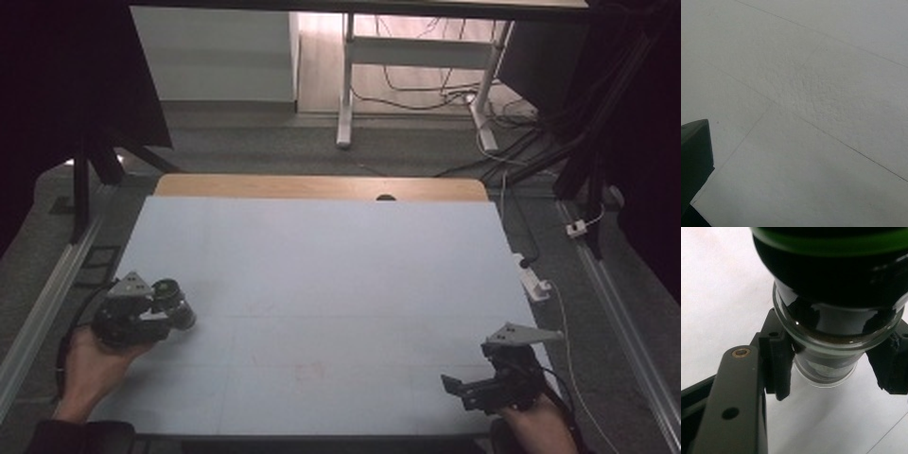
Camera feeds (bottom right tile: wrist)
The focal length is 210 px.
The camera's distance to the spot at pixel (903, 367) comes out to 8.1 cm.
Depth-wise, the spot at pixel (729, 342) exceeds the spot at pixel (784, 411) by 2.5 cm.
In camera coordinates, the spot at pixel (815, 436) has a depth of 14.2 cm.
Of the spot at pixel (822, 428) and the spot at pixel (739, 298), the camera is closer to the spot at pixel (822, 428).
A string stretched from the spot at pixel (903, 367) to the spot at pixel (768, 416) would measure 10.2 cm.
